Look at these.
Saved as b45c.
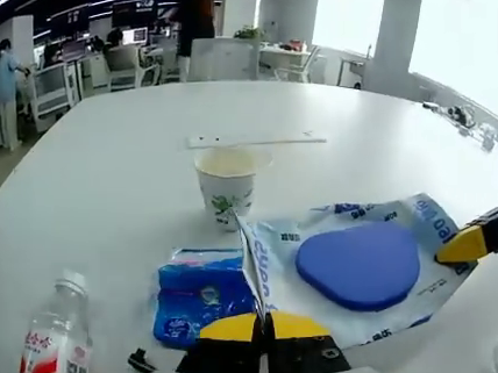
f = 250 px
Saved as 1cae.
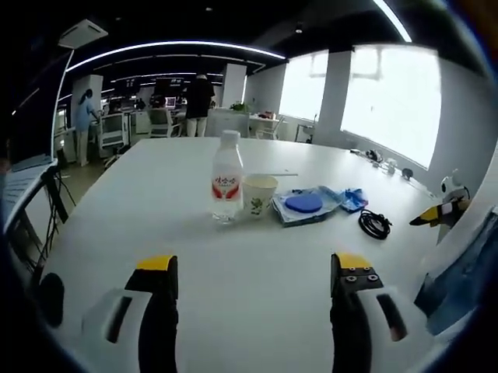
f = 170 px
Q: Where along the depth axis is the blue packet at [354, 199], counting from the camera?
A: 46.7cm
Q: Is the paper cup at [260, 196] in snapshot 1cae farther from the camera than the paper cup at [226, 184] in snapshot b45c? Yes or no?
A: yes
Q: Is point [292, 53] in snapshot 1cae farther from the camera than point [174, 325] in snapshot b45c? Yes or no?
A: yes
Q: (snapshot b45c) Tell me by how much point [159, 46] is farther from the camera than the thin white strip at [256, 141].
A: 230.1cm
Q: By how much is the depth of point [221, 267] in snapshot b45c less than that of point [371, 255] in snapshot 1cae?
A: 6.0cm
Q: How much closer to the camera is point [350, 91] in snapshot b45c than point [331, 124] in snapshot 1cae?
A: 165.8cm
